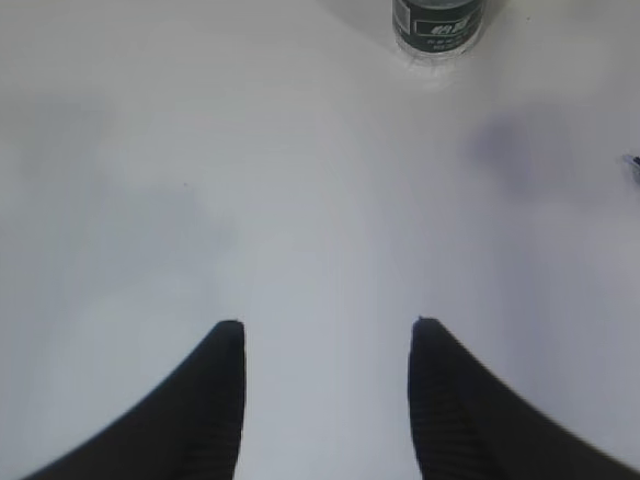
In the actual world, the spot at 77,344 is how far from the spot at 267,244? Give it in cm. Reply in plain English.
Just about 15.5 centimetres.
I'd like the distance from the camera to the spot at 59,389. Give it in cm. Reply in plain English.
Around 39.0 centimetres.
What's the depth of the spot at 229,99 in this frame? Give it in cm. Reply in plain English.
The spot at 229,99 sits about 40.0 centimetres away.
If I'm looking through this camera, how far away is the spot at 267,244? Give it in cm. Reply in plain English.
The spot at 267,244 sits about 38.1 centimetres away.
What's the distance to the spot at 61,145 from the camera position? Give it in cm. Reply in plain English.
It's 41.4 centimetres away.
